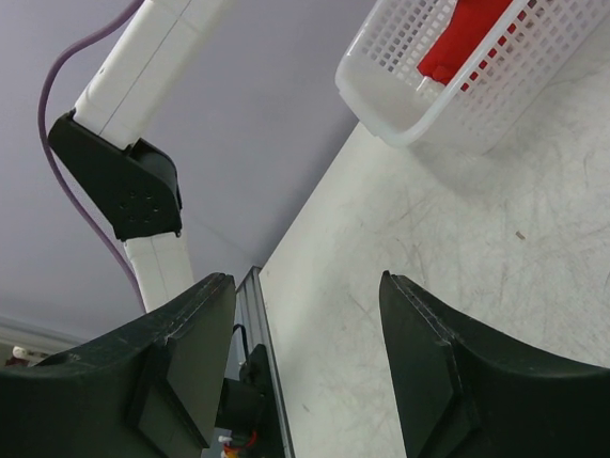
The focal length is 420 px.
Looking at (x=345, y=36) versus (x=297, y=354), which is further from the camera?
(x=345, y=36)

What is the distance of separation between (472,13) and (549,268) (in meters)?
0.214

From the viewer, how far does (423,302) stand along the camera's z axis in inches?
4.24

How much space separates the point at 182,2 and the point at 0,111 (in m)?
0.419

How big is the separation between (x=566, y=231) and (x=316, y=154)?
0.466m

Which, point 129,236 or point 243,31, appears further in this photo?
point 243,31

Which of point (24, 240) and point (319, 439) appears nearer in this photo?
point (319, 439)

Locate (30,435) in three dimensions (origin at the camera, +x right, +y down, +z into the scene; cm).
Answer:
(-3.1, 2.3, 4.7)

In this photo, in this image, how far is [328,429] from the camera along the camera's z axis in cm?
45.5

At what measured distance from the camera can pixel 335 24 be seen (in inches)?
24.47

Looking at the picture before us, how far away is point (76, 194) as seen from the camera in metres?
0.669

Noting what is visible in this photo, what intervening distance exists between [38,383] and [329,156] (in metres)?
0.703

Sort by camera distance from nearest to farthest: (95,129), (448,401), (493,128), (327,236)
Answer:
1. (448,401)
2. (95,129)
3. (493,128)
4. (327,236)

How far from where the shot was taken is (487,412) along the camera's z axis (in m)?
0.061

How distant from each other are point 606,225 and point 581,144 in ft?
0.250

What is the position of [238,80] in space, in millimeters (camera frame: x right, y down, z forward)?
(-101, -226, 635)

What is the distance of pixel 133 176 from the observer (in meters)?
0.366

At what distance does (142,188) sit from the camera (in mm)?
373

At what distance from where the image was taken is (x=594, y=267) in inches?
11.16

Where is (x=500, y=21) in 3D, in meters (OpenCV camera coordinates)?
(0.143, -0.151, 0.301)

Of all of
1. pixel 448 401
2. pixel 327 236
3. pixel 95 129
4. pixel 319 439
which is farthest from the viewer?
pixel 327 236

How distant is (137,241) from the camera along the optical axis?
404 millimetres

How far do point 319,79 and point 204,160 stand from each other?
22.7 cm
